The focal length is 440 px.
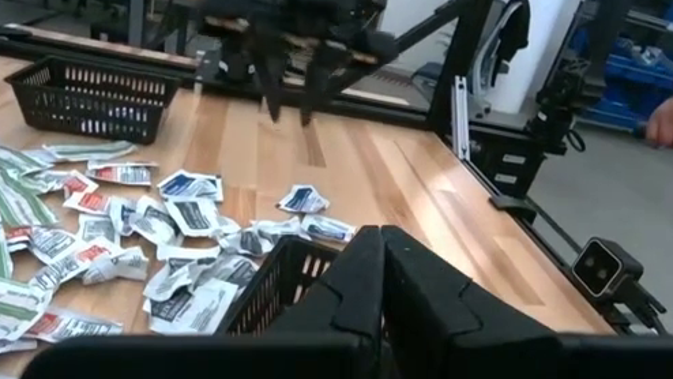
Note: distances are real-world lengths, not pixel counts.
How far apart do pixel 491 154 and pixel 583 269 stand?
0.408 m

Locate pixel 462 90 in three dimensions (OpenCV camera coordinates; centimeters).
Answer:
(21.3, -16.7, 73.5)

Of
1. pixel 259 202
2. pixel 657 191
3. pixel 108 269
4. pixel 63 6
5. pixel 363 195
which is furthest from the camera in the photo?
pixel 63 6

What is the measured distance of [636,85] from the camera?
4173 mm

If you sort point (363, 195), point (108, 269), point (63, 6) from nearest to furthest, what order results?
point (108, 269)
point (363, 195)
point (63, 6)

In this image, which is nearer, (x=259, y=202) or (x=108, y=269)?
(x=108, y=269)

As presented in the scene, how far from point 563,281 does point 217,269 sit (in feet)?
1.124

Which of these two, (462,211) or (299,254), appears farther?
(462,211)

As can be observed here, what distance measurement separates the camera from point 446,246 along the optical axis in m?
0.454

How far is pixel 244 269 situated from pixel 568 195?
3.014 meters

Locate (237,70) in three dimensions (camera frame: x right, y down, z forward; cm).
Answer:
(-15.6, -18.9, 69.3)

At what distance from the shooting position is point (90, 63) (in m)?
0.543

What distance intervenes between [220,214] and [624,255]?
0.375 metres

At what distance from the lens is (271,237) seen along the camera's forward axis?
15.02 inches

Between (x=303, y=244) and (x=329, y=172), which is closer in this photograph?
(x=303, y=244)

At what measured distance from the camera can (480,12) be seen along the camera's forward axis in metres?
0.687

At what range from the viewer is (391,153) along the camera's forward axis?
2.135ft

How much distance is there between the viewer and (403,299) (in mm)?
82

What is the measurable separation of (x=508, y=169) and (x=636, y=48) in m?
4.260

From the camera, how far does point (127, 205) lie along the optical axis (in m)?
0.371

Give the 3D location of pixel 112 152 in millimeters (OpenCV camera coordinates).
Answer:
(-233, -39, 459)

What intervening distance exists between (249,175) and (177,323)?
0.228m

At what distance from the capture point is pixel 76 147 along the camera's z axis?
1.462 feet
